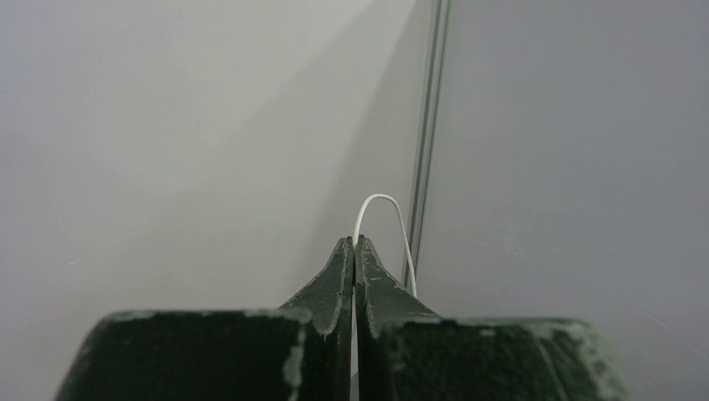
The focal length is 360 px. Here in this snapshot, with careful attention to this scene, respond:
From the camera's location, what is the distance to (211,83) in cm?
38.5

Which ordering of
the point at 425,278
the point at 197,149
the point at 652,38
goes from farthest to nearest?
1. the point at 425,278
2. the point at 652,38
3. the point at 197,149

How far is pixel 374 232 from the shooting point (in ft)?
2.431

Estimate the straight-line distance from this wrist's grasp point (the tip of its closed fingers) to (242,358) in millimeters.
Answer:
118

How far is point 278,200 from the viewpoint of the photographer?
0.506 metres

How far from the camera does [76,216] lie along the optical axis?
0.310m

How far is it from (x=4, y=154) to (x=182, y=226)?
0.525 feet

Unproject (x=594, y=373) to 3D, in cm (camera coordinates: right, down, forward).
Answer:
(2.0, 1.5, 3.0)

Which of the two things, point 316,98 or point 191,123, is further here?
point 316,98

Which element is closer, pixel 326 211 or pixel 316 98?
pixel 316 98

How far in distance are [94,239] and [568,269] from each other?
2.501ft

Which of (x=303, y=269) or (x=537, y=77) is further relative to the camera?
(x=537, y=77)

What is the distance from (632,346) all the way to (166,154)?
0.835 m

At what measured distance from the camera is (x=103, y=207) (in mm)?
326

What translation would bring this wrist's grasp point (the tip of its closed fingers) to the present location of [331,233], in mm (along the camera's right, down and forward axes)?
(-47, 37, 474)

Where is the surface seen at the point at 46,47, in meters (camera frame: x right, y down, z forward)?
(-0.237, -0.116, 0.269)

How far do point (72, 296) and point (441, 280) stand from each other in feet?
2.382

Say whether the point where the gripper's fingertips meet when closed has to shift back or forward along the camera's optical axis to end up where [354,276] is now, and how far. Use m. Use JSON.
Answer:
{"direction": "back", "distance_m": 0.044}

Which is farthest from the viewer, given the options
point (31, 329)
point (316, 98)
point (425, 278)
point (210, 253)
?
point (425, 278)

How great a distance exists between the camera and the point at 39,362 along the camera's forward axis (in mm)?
314

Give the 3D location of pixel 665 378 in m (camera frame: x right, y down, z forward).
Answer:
(0.557, 0.324, 0.651)

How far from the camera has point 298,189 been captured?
0.533 meters

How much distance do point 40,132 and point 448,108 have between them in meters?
0.678

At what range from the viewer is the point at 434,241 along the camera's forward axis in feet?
2.834

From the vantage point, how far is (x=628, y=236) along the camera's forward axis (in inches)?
25.05

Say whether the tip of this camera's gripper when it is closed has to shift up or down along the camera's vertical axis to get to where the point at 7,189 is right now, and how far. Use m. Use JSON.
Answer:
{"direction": "up", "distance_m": 0.028}

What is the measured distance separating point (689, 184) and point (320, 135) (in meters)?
0.594
